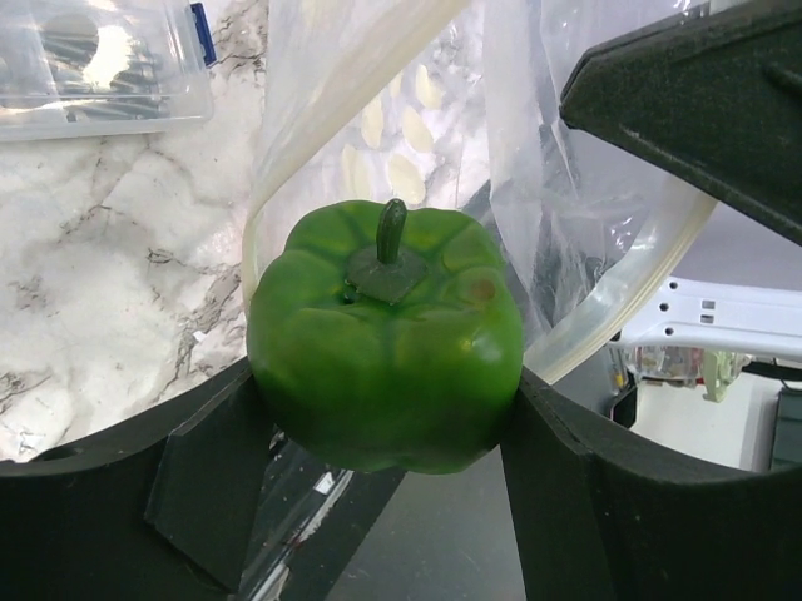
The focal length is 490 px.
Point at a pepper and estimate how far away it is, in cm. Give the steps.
Location: (385, 328)
Edges: (247, 332), (523, 338)
Span in the image = √((523 − 247)² + (338 − 332)²) = 276 px
Physical span ≈ 6.4 cm
Distance from the camera = focal length × physical span / span in the image = 490 × 6.4 / 276 = 11.4 cm
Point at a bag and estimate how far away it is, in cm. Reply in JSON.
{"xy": [416, 100], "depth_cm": 42.2}
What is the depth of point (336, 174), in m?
0.355
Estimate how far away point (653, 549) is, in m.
0.056
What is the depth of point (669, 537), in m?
0.053
